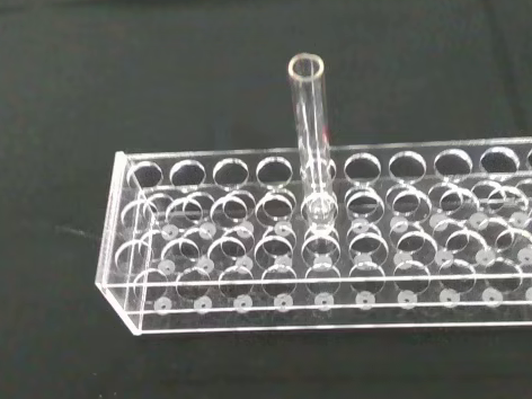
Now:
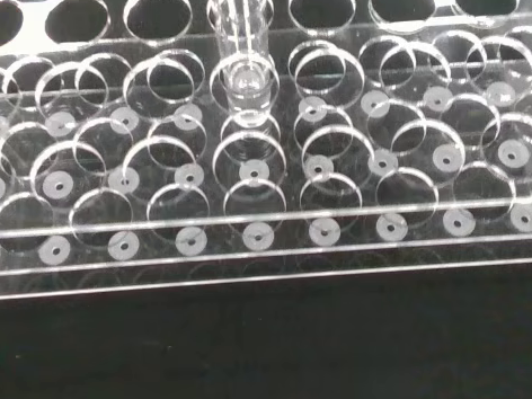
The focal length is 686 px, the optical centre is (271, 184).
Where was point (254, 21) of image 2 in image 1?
[324, 176]
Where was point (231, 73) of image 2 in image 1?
[310, 203]
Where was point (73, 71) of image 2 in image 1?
[222, 200]
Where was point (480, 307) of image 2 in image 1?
[462, 351]
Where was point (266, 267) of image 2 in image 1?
[329, 320]
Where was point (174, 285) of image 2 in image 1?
[272, 330]
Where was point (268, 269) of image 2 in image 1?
[330, 322]
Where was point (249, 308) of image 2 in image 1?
[317, 345]
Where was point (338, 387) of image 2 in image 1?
[371, 396]
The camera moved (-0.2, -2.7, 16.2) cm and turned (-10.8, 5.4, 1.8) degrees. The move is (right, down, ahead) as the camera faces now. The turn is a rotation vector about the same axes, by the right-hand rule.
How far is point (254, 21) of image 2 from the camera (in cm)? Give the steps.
In image 1: (324, 176)
Lens distortion: small
With the camera's turn undone = (324, 176) rotated by (10.8, -5.4, -1.8) degrees = (257, 44)
Shift in y = 44 - 21 = 23 px
Pixels from centre = 44 - 184 = -140 px
Depth = (focal length * move down - pixels from centre * move ahead) / shift = (686 * (-2.7) - (-140) * 16.2) / 23 = (-1852.2 - (-2268)) / 23 = 415.8 / 23 = 18.1 cm
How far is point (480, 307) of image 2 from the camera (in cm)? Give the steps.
In image 1: (462, 351)
Lens distortion: small
With the camera's turn undone = (462, 351) rotated by (10.8, -5.4, -1.8) degrees = (393, 212)
Shift in y = 212 - 307 = -95 px
Pixels from centre = 212 - 184 = 28 px
Depth = (focal length * move down - pixels from centre * move ahead) / shift = (686 * (-2.7) - 28 * 16.2) / (-95) = (-1852.2 - 453.6) / (-95) = -2305.8 / (-95) = 24.3 cm
